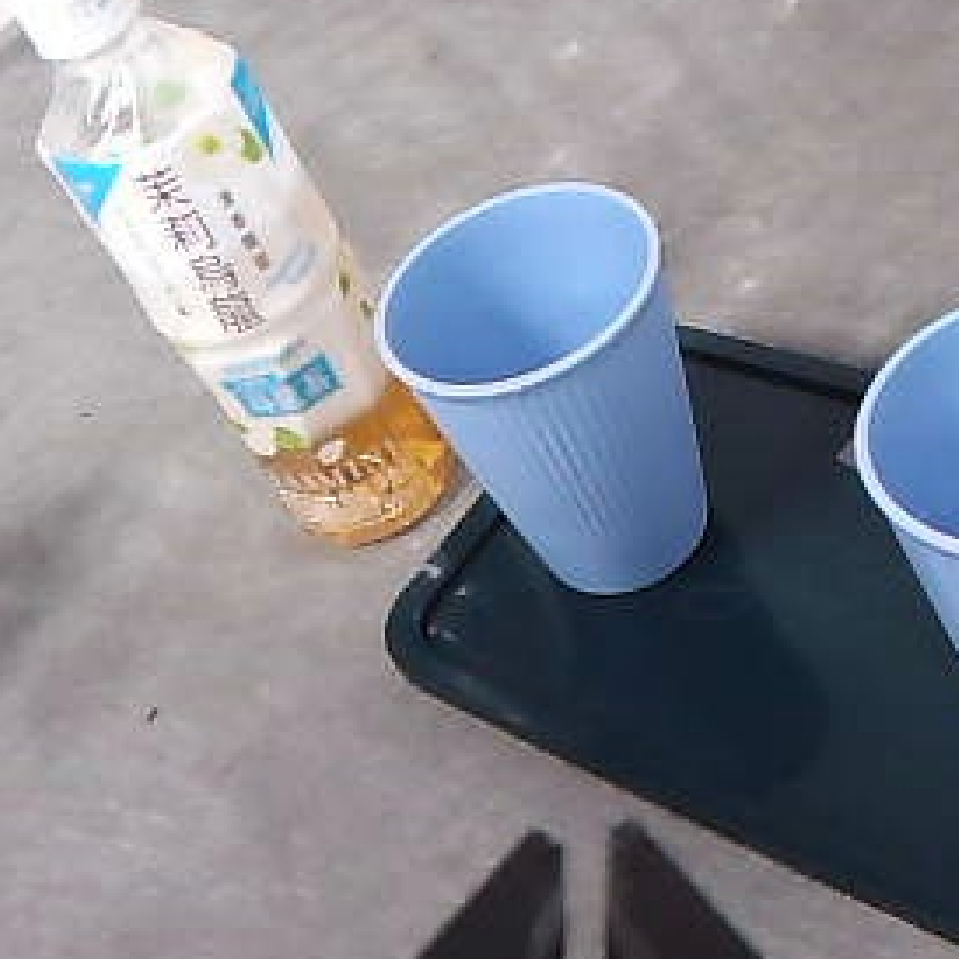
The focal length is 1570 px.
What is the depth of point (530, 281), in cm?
46.7
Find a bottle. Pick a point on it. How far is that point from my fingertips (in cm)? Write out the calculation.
Where the fingertips would meet: pixel (590, 881), depth ≈ 12.3 cm
Bottle: pixel (166, 141), depth ≈ 42.3 cm
Ahead = object depth - fingertip depth = 42.3 - 12.3 = 30.0 cm
Right of the fingertips ≈ -11.1 cm
Down from the fingertips ≈ -12.6 cm
Distance = sqrt(ahead^2 + right^2 + down^2) = sqrt(30.0^2 + (-11.1)^2 + (-12.6)^2) = 34.4 cm
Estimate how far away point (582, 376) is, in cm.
40.9
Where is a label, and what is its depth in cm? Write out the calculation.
Pixel: (211, 218)
Edges: (161, 137), (265, 323)
Apparent span = sqrt((265 - 161)^2 + (323 - 137)^2) = 213 px
Real span ≈ 6.2 cm
Distance from the camera = focal length * real span / apparent span = 1570 * 6.2 / 213 = 45.7 cm
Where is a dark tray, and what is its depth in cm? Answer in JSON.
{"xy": [778, 691], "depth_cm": 44.5}
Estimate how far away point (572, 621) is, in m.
0.487
